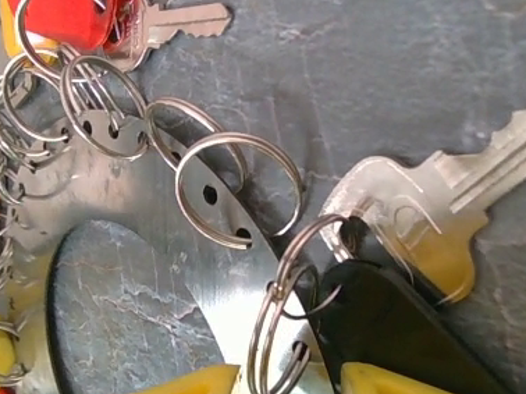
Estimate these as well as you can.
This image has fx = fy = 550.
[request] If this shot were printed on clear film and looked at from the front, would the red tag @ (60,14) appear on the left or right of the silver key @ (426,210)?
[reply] Left.
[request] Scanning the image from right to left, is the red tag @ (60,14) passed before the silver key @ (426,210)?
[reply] No.
